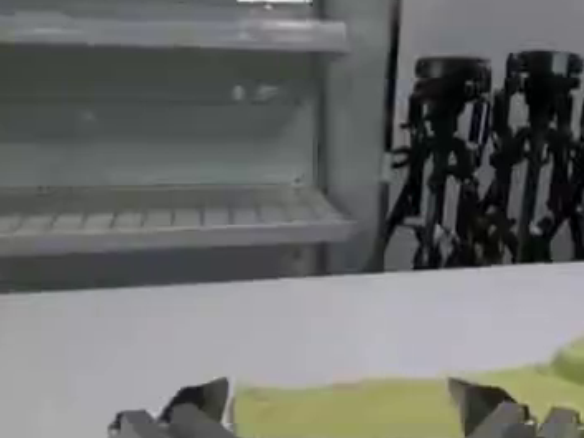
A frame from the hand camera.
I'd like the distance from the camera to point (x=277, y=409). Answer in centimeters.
Its depth is about 36.9 cm.
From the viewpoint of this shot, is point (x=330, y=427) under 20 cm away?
Nope.
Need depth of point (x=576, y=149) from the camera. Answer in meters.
The camera is 1.509 m from point (x=576, y=149).
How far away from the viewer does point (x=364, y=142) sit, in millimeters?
Roughly 1072 mm.
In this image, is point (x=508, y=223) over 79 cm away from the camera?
Yep.
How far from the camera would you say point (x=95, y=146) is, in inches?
About 52.3 in.
